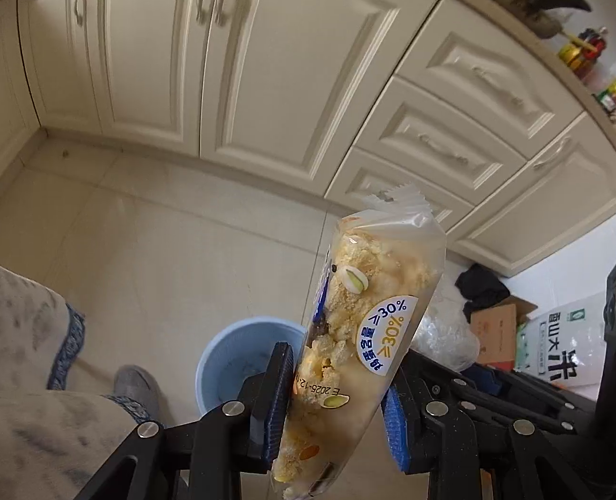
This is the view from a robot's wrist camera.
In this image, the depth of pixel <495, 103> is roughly 47.5 cm.
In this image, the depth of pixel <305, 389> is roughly 8.3 cm.
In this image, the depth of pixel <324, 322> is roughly 8.0 cm.
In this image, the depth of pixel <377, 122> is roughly 62.6 cm.
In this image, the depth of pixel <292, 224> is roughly 93.3 cm.
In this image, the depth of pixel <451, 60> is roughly 43.7 cm.
